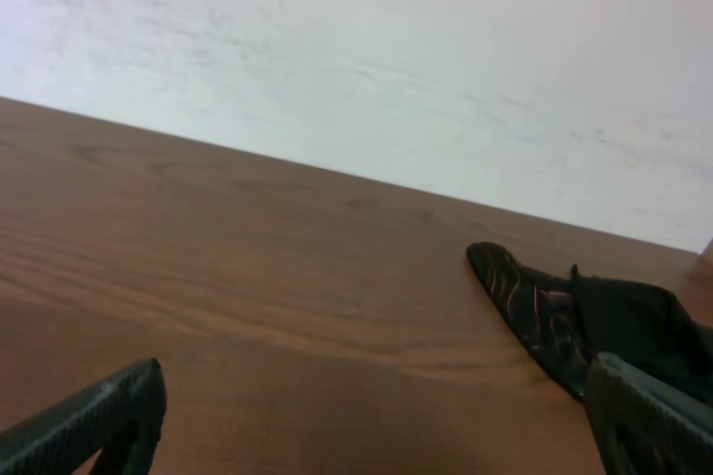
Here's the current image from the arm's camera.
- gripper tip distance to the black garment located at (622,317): 395 millimetres
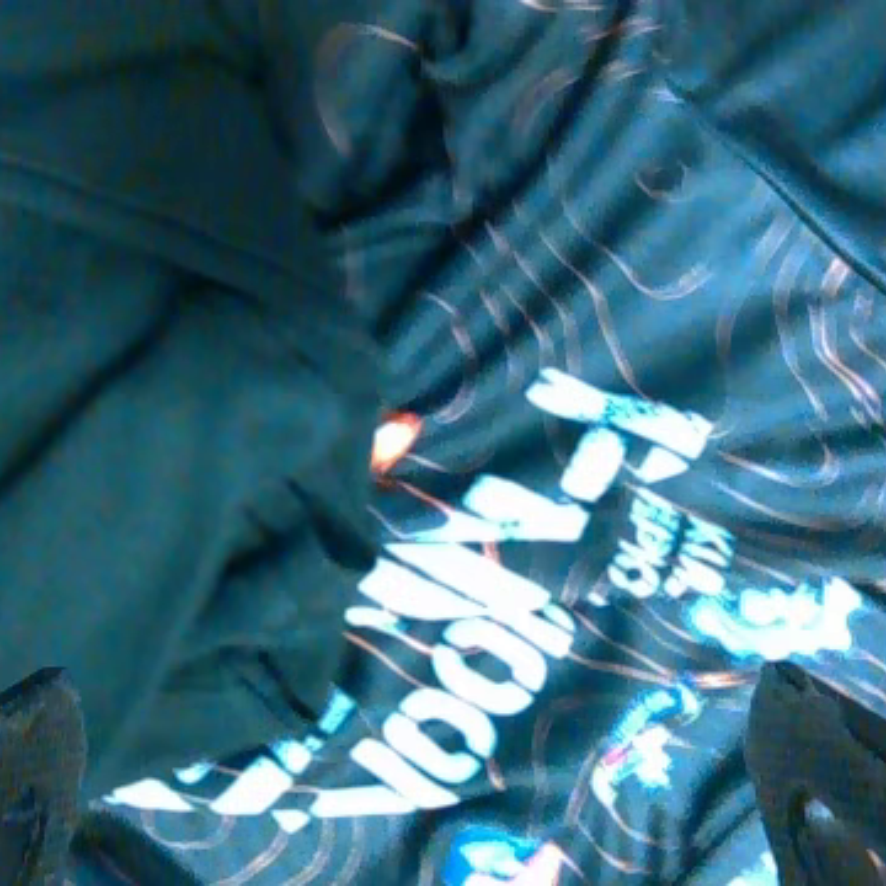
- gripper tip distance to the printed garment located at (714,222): 184 millimetres
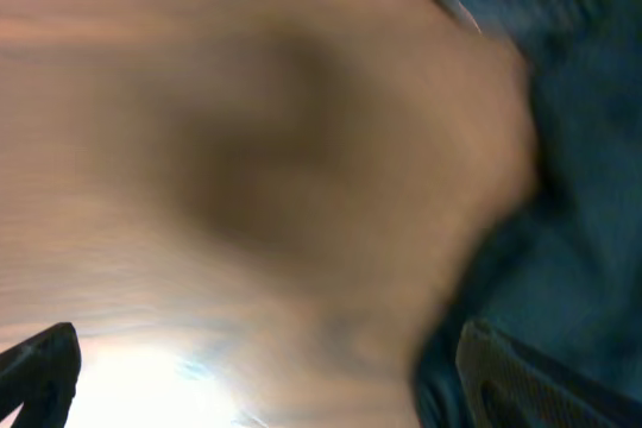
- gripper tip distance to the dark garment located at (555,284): 216 millimetres
